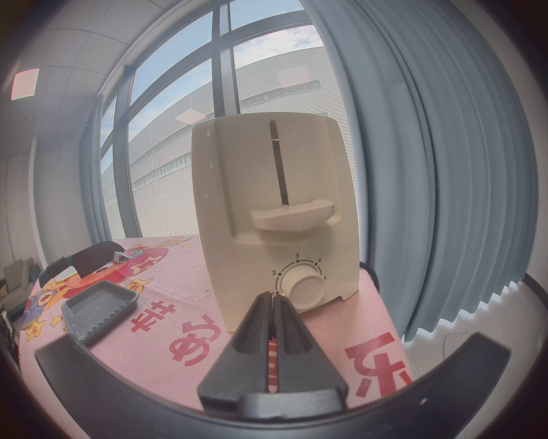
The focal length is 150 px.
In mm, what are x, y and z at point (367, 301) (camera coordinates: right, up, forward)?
(86, -76, 110)

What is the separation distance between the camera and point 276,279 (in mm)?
95

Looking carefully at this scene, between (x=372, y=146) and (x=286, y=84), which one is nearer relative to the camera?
(x=372, y=146)

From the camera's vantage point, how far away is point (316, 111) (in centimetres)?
61.5

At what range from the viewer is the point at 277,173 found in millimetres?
95

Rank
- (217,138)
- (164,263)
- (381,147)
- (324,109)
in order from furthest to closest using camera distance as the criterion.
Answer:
(324,109)
(381,147)
(164,263)
(217,138)

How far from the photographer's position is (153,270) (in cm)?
23.1

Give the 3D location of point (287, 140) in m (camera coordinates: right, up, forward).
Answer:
(0.010, 0.053, 0.095)

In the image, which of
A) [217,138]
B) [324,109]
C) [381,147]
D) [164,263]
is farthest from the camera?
[324,109]

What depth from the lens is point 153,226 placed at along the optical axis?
1.147 metres

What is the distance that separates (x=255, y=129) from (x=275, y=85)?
869mm

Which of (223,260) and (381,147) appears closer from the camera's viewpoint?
(223,260)

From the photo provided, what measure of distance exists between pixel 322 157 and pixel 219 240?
0.295 ft

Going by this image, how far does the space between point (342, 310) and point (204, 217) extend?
5.20 inches

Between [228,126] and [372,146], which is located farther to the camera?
[372,146]

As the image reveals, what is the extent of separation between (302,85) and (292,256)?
2.902 feet

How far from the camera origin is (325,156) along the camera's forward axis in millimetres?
100

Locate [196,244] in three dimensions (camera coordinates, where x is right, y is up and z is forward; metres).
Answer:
(-0.208, -0.071, 0.373)

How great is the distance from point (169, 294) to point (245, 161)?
19.3 centimetres

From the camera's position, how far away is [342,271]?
0.112 meters

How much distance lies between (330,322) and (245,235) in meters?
0.097

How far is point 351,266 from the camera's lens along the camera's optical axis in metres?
0.115

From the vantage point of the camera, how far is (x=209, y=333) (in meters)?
0.101
